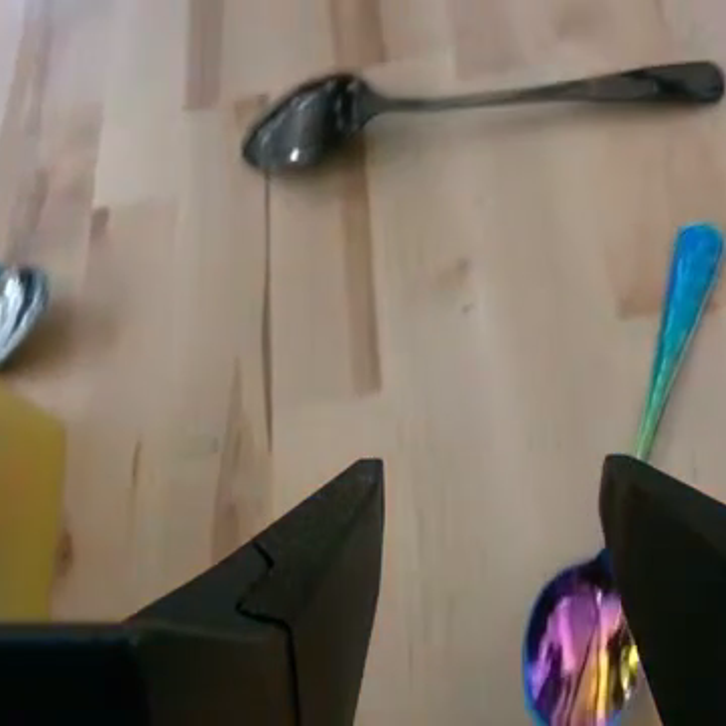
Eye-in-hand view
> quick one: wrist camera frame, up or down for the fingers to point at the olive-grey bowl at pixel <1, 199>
This photo doesn't show any olive-grey bowl.
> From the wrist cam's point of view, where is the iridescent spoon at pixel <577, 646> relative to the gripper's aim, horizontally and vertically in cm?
3 centimeters right, 8 centimeters down
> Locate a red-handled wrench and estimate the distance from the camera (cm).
There isn't a red-handled wrench in this view.
